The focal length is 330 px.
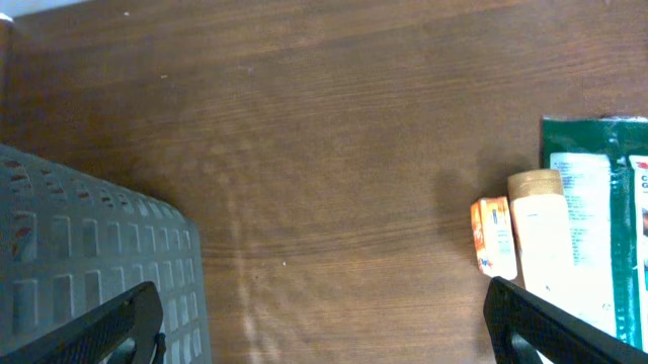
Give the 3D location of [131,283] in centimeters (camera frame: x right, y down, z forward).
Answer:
(-14.9, 7.8, 25.0)

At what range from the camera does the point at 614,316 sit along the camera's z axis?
31.3cm

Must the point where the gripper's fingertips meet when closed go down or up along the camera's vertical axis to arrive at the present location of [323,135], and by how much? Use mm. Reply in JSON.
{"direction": "up", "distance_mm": 91}

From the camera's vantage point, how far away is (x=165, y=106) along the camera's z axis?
1.481 feet

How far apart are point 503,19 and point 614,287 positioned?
31.7 centimetres

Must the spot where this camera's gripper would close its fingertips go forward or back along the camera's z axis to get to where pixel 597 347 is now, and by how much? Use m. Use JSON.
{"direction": "back", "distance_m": 0.033}

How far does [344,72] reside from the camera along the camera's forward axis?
41.7cm

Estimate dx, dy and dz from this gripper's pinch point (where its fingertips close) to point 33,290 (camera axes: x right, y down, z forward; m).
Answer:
(-0.152, 0.023, 0.076)

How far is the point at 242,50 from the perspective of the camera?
0.45 m

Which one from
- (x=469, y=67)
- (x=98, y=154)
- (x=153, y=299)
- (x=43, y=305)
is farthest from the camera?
(x=98, y=154)

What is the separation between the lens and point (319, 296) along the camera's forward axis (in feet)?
1.23

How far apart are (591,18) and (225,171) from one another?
0.47m

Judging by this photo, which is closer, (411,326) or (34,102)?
(411,326)

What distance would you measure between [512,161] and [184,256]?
0.38 meters

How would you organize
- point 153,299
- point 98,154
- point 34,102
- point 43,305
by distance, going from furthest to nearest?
point 34,102
point 98,154
point 43,305
point 153,299

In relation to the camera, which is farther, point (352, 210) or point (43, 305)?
point (352, 210)

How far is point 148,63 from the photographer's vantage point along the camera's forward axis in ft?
1.54

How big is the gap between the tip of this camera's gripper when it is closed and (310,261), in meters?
0.29

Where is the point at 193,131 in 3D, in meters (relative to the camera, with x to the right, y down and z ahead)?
(-0.175, -0.068, 0.437)

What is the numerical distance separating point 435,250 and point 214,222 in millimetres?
267

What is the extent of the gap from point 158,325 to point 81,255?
0.15 meters

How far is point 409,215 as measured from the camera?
0.37m

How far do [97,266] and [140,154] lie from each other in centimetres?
26.5

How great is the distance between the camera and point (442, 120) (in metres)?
0.39

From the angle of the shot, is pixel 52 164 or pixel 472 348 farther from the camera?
pixel 472 348

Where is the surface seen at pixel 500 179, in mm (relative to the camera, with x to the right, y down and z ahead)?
(196, -4, 365)

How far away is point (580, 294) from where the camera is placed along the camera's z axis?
32.1cm
